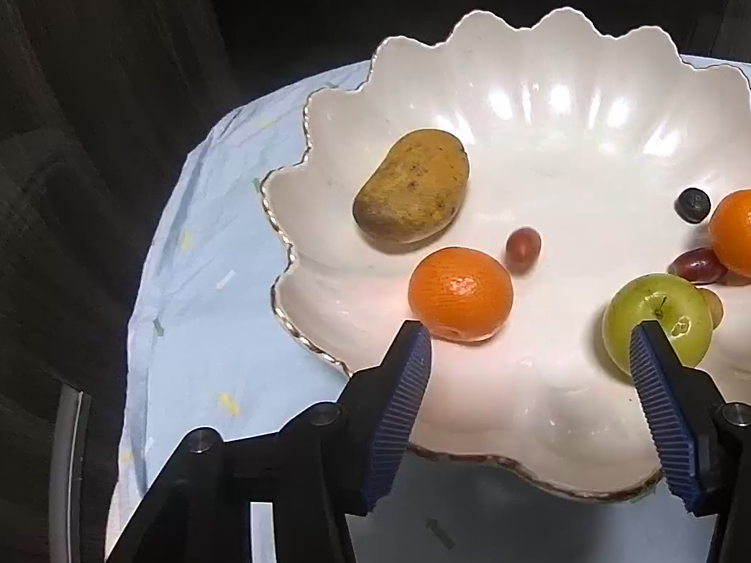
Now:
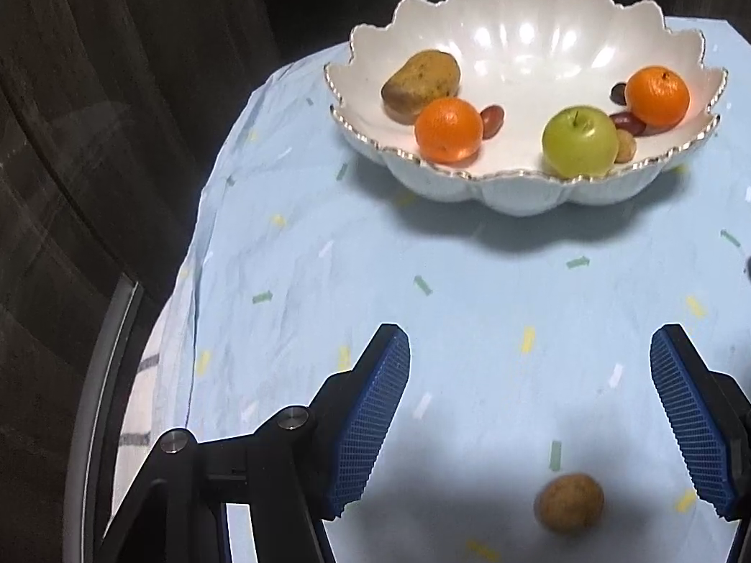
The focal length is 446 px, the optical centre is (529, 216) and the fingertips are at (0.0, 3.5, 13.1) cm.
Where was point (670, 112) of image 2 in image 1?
out of view
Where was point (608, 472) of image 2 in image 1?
out of view
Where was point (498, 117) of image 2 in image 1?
[532, 248]
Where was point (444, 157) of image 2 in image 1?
[455, 341]
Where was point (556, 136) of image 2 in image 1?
[628, 330]
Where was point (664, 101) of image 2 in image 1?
out of view
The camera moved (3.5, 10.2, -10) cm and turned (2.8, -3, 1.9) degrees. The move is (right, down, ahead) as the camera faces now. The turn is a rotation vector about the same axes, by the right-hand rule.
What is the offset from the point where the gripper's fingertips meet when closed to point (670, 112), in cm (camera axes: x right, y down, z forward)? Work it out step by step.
Same point in image 1: out of view, so can't triangulate
Depth ≈ 29.3 cm
Right of the camera ≈ 9.8 cm
Down from the camera ≈ -7.2 cm
From the fingertips = (right, down, depth) − fingertips = (9.8, -7.2, 29.3) − (0.0, 3.5, 13.1) = (9.8, -10.7, 16.2) cm
Is that point where the fingertips would close? no
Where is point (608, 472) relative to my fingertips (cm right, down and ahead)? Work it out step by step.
Same point in image 1: out of view, so can't triangulate
Depth ≈ 17.4 cm
Right of the camera ≈ 3.6 cm
Down from the camera ≈ 11.5 cm
From the fingertips = (right, down, depth) − fingertips = (3.6, 11.5, 17.4) − (0.0, 3.5, 13.1) = (3.6, 8.0, 4.3) cm
Is that point where the fingertips would close? no
